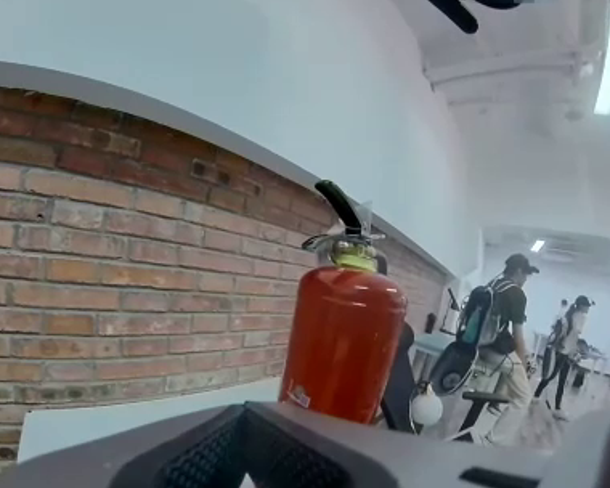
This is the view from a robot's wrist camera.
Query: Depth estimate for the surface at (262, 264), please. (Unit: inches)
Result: Around 29.9 in
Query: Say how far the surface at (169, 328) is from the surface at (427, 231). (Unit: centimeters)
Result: Around 164.9 cm
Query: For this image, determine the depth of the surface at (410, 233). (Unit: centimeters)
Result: Around 136.5 cm
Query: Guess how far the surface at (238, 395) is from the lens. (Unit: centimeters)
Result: Around 63.0 cm
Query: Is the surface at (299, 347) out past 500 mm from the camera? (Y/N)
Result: N
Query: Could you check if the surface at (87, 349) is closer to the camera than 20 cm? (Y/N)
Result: N
